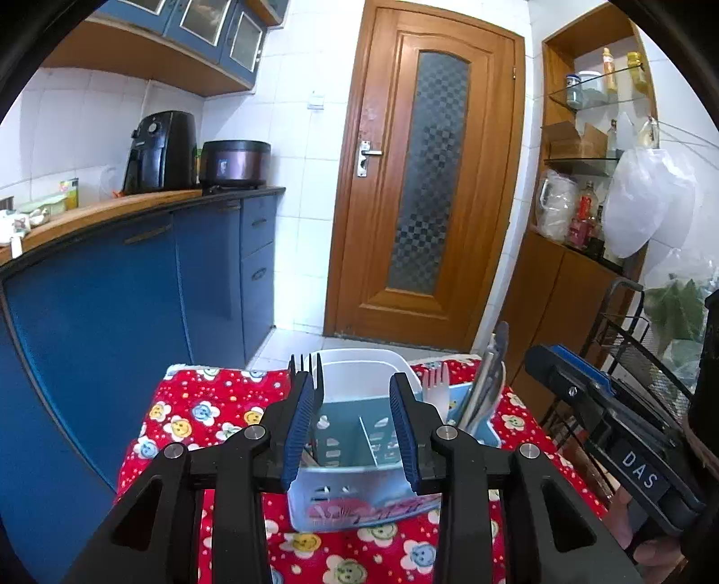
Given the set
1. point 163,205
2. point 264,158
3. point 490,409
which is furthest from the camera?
point 264,158

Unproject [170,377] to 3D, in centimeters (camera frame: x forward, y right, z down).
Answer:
(35.9, -28.9, 11.0)

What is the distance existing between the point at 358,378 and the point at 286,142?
1.235 m

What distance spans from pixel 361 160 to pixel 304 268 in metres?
0.624

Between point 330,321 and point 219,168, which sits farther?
point 330,321

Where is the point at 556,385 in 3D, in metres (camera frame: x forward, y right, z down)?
(0.114, 0.107, 0.041)

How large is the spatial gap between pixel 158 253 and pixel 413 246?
112.3cm

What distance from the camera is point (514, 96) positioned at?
0.918 meters

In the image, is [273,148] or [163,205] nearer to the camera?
[163,205]

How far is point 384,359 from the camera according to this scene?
0.368 metres

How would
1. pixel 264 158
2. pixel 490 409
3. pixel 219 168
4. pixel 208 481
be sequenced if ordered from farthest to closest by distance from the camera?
pixel 264 158, pixel 219 168, pixel 490 409, pixel 208 481

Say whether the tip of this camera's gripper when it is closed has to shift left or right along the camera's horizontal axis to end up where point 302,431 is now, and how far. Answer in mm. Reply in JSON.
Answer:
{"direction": "left", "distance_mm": 19}

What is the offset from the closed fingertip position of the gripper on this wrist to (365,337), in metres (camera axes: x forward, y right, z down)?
(1.431, 0.064, 0.129)

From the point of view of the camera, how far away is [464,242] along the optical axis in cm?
129.2

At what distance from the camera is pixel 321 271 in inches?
56.25

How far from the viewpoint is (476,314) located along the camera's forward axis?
4.712 feet

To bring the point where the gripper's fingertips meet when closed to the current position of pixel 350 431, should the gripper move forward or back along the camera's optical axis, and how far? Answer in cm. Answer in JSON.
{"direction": "forward", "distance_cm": 9.0}

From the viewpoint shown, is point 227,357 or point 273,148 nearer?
point 227,357

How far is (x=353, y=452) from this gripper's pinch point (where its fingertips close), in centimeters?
13.9

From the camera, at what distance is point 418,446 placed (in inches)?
2.87

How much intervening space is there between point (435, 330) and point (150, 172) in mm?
1506

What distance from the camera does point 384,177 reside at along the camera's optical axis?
1197 mm

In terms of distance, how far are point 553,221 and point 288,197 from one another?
1234 millimetres

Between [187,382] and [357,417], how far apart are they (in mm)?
295

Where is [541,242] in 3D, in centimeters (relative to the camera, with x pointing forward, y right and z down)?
(96.9, 80.0, -27.9)

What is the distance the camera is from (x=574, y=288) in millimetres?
738

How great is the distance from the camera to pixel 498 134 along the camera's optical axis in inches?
40.59
